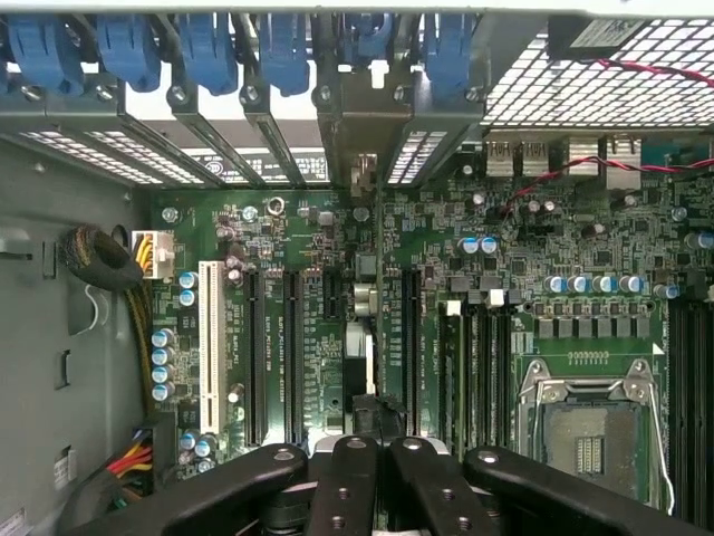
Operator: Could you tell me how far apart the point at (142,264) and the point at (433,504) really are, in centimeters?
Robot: My estimate is 16.9 centimeters.
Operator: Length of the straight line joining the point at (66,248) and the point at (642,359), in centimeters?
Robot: Somewhere around 27.7 centimeters.
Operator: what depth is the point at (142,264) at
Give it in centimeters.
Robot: Approximately 19.9 centimeters.
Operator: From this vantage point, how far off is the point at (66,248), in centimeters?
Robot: Estimated at 16.8 centimeters.
